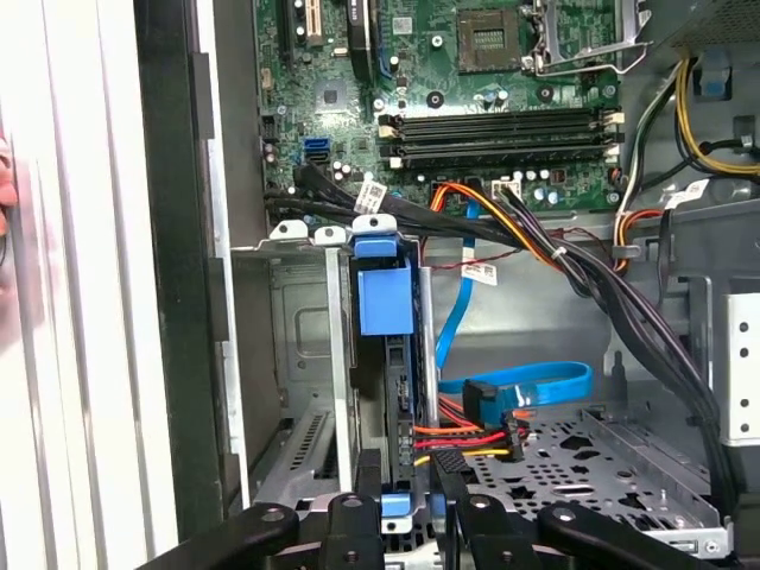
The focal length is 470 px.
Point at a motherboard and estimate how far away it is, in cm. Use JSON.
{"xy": [407, 94], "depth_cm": 32.2}
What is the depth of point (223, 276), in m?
0.18
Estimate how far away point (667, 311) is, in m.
0.26
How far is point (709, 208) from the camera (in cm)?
22.9
